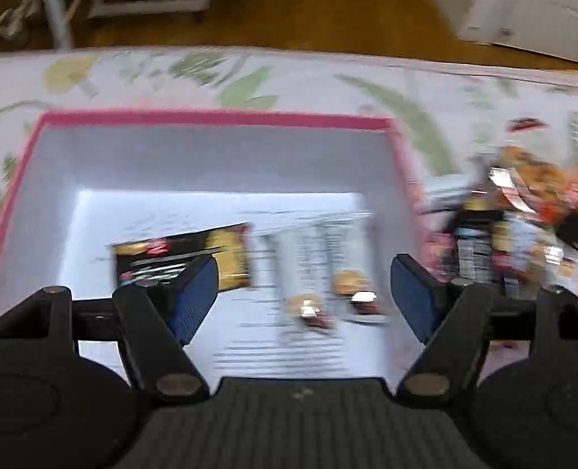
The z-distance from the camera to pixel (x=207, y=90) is 456 mm.
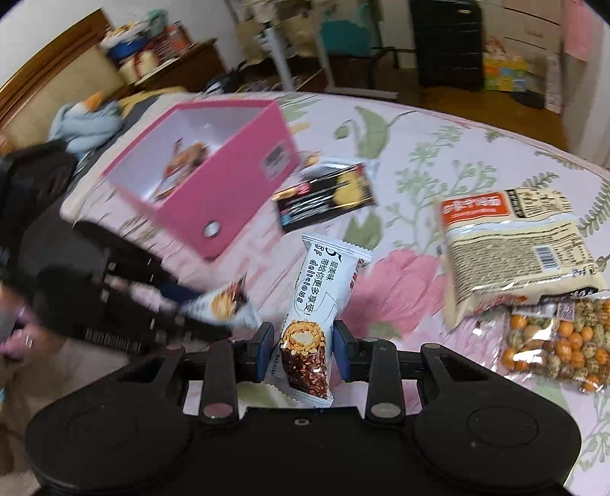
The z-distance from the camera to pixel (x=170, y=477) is 35 mm.
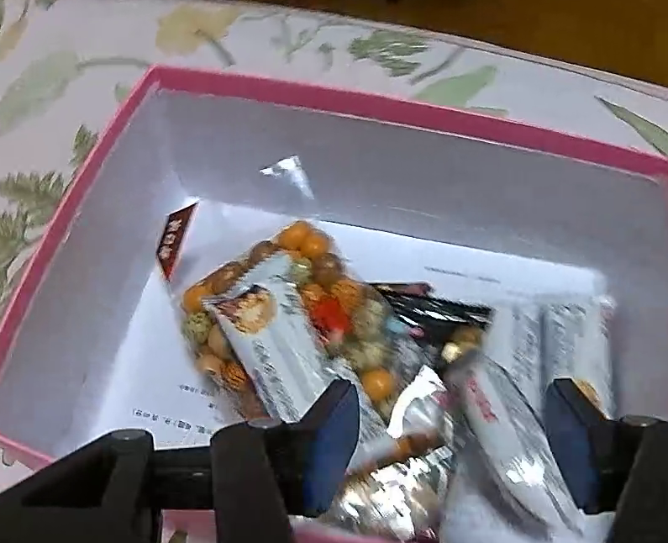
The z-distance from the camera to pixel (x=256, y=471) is 93 mm.
